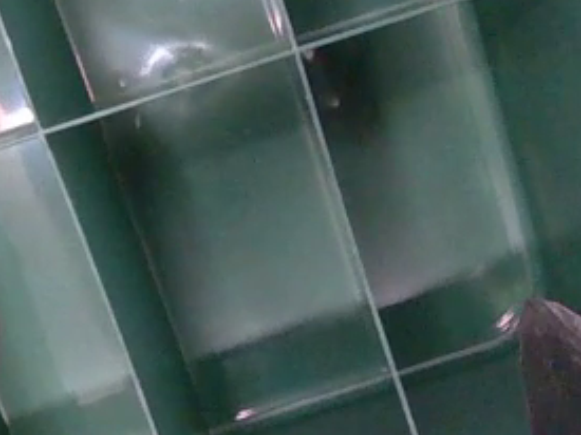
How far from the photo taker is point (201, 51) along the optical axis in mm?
264

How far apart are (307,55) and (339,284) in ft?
0.229

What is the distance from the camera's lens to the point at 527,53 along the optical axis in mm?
232

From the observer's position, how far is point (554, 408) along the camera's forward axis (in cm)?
13.0

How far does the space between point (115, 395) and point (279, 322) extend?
5.6 centimetres

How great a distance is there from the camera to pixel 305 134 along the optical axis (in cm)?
27.1

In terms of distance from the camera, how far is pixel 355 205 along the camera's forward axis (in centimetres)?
27.6

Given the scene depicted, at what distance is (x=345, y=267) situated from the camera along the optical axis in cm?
28.0

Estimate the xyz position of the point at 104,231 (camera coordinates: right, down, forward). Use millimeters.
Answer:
(-47, 3, 230)

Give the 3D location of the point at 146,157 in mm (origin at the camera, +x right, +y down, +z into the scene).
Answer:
(-42, -18, 270)

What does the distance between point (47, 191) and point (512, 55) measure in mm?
139

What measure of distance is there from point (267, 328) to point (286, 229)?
0.104 ft

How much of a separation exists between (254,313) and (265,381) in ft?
0.073

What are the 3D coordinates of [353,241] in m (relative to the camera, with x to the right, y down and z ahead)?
(0.019, 0.007, 0.276)

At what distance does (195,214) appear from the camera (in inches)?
10.80

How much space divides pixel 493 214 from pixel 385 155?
0.039 m

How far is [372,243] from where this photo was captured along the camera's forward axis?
27.8 centimetres

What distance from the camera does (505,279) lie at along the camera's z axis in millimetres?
283
